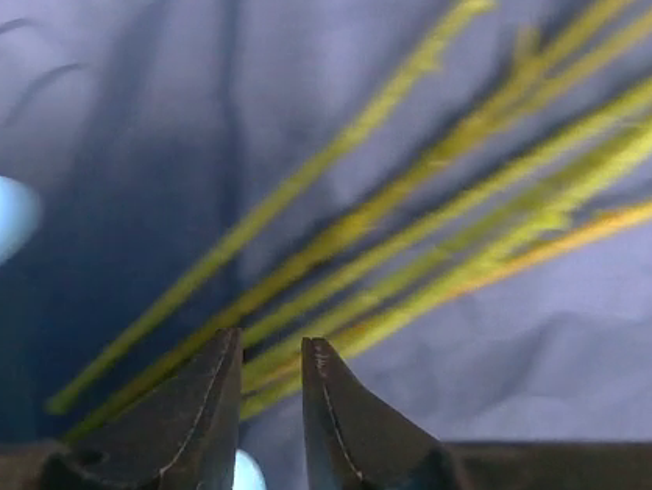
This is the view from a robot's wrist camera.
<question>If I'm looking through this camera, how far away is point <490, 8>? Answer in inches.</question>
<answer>~6.3 in</answer>
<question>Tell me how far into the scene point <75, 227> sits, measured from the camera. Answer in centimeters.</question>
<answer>~18.9 cm</answer>
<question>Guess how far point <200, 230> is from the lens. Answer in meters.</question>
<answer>~0.184 m</answer>
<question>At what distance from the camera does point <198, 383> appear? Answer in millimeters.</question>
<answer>~106 mm</answer>
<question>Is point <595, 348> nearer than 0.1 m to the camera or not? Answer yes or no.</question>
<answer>No</answer>
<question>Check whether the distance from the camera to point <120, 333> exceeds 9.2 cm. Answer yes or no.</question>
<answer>Yes</answer>
